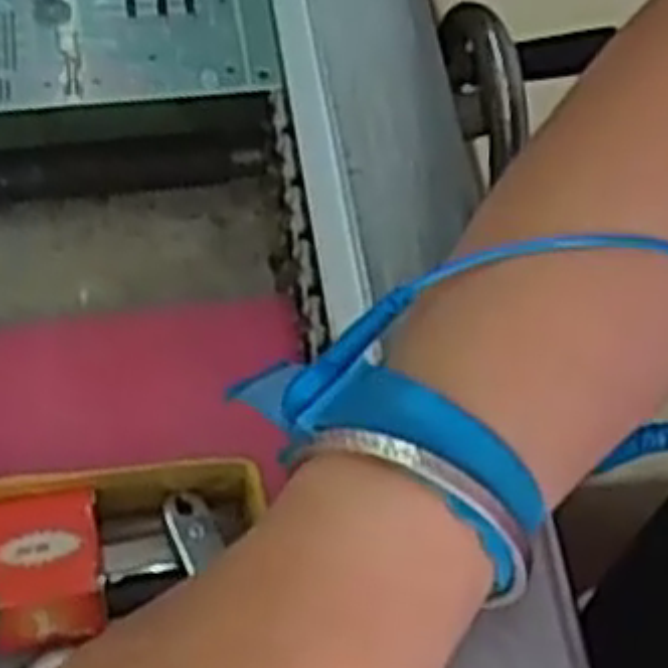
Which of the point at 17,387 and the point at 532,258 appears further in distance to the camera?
the point at 17,387

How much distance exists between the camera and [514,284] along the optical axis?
32.3 cm

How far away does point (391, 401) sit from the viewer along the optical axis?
29.8 centimetres

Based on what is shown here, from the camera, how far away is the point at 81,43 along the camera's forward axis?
422 mm

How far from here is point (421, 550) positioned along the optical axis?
29.4 centimetres

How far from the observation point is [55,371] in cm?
47.4

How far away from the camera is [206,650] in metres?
0.274

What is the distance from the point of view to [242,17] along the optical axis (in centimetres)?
43.3

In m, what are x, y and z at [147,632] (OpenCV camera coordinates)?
(-0.039, 0.062, 0.283)

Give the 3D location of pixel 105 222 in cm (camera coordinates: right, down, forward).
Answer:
(-8.6, -4.2, 51.2)

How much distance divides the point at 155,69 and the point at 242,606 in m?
0.201

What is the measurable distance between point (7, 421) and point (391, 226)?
16.6cm

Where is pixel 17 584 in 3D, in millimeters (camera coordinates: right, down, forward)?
(-92, 73, 393)

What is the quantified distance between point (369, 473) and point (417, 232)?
0.108 m

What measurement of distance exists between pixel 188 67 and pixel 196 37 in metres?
0.013

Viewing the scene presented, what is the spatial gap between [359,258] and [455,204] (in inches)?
1.24

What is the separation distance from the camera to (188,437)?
48.3cm

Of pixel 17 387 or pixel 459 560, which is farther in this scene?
pixel 17 387

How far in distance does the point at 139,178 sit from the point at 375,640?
0.252 m

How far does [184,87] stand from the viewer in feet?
1.384
